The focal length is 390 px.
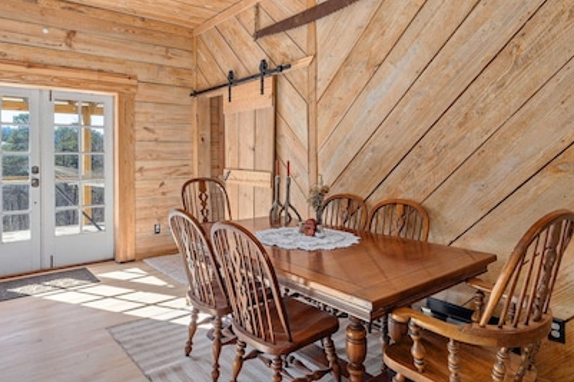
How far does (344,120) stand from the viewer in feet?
9.72

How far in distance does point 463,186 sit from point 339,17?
1.52 meters

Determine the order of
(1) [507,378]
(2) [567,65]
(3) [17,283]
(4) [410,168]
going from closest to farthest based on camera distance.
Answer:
(1) [507,378]
(2) [567,65]
(4) [410,168]
(3) [17,283]

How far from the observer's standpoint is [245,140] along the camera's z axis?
12.8 feet

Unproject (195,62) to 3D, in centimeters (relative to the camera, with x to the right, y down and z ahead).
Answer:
(-114, -160, 466)

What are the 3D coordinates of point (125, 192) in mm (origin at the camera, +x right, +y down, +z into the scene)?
(-1831, 3, 4308)

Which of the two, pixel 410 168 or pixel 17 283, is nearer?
pixel 410 168

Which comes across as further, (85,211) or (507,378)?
(85,211)

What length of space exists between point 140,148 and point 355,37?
9.03 ft

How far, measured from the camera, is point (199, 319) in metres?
2.95

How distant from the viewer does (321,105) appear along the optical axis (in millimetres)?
3133

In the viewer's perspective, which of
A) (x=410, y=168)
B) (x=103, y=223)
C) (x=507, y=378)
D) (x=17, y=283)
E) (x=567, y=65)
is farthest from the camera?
(x=103, y=223)

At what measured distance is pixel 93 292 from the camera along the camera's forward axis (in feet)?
11.3

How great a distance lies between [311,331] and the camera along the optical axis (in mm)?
1849

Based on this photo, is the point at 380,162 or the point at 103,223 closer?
the point at 380,162

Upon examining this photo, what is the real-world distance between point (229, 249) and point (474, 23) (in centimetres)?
185

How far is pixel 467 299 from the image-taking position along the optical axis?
2.41 meters

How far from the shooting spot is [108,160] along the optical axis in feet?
14.1

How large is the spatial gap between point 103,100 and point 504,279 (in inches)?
165

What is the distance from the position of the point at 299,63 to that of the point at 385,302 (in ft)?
7.53

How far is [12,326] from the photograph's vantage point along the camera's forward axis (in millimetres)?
2744

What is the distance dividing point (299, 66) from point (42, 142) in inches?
108

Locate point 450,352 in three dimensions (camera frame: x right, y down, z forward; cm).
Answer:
(54, 54, 140)
